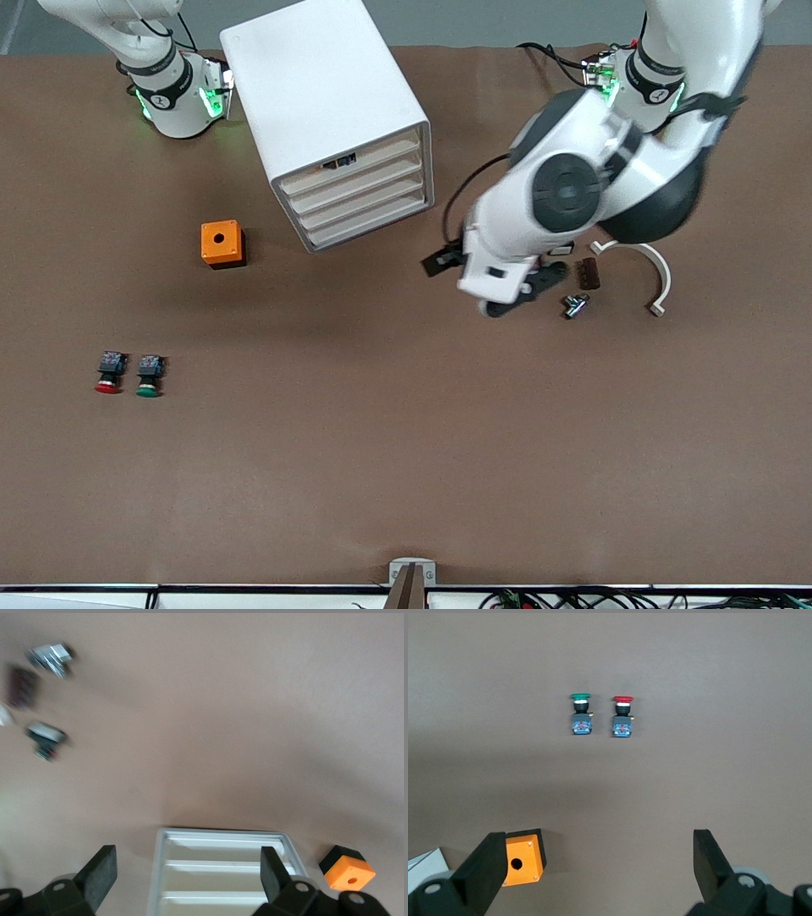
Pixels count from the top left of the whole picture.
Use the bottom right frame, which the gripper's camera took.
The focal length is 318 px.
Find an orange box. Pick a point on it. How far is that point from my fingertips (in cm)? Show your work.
Where the fingertips would meet: at (600, 836), depth ~ 16.4 cm
Orange box: at (520, 857), depth ~ 59.0 cm
Forward = object depth - fingertip depth = 59.0 - 16.4 = 42.6 cm
Right of the fingertips ~ -17.8 cm
Down from the fingertips ~ 19.6 cm
Total distance = sqrt(forward**2 + right**2 + down**2) = sqrt(42.6**2 + (-17.8)**2 + 19.6**2) = 50.2 cm
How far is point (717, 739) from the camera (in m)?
0.63
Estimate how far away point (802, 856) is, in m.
0.64
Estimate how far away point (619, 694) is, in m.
0.63
